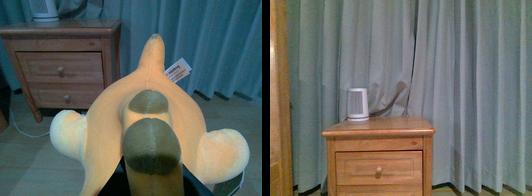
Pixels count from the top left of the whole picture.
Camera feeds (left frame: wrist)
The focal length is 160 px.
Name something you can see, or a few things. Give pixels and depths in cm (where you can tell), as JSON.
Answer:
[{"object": "orange-yellow plush toy", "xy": [106, 122], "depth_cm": 12.8}, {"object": "white label", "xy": [177, 70]}, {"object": "nightstand", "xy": [61, 45], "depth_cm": 68.5}]

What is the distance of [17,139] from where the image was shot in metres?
0.834

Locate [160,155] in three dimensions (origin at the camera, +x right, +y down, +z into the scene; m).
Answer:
(0.011, 0.021, 0.062)

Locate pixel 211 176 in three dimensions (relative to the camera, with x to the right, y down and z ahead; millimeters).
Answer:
(61, 59, 123)

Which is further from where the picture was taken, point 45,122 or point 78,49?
point 45,122

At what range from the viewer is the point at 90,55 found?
2.330ft

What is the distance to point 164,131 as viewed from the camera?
2.65 inches

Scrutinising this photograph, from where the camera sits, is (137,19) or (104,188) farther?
(137,19)

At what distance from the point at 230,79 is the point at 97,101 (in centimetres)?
108.4

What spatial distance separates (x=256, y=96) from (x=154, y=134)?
1310mm

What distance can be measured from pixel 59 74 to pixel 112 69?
25.3cm

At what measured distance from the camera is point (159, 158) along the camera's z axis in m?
0.062

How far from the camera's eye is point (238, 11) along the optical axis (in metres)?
0.828

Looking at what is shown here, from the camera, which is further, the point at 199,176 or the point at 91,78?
the point at 91,78

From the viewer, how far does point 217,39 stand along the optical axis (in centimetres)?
92.6

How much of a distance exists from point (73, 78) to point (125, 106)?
29.31 inches

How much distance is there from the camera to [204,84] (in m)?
1.092

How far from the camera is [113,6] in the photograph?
864 mm
